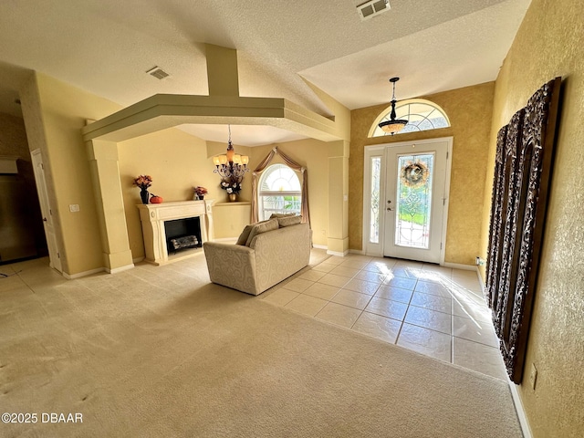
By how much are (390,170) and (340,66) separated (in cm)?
205

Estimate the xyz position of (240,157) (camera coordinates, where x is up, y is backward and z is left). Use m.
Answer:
(1.16, -4.38, 0.97)

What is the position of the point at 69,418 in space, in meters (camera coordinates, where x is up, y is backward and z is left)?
(-1.30, -1.51, 1.45)

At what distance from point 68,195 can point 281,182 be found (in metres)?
4.15

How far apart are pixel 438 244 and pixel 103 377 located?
4.65 metres

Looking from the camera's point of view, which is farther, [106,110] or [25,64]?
[106,110]

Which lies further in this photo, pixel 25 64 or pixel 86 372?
pixel 25 64

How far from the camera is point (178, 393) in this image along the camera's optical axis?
1.66m

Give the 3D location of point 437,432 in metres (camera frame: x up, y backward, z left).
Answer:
(-1.25, -1.36, -0.85)

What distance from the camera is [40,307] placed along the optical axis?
9.55 ft

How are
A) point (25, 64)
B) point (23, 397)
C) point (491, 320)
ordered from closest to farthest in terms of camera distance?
1. point (23, 397)
2. point (491, 320)
3. point (25, 64)

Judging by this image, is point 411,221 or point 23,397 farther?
point 411,221

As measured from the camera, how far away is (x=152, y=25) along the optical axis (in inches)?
102

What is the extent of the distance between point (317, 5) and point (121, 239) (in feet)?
15.0

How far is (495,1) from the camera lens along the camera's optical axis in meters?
1.92

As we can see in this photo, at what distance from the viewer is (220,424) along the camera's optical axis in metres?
1.44

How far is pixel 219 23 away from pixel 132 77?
193 cm

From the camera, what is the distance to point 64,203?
375 cm

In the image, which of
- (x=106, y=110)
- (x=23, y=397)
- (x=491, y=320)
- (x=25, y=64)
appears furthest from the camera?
(x=106, y=110)

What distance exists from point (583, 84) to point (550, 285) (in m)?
0.94

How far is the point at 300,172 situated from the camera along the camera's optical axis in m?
5.53

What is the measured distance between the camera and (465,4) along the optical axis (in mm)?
1982

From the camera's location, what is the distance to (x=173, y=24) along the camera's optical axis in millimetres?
2561
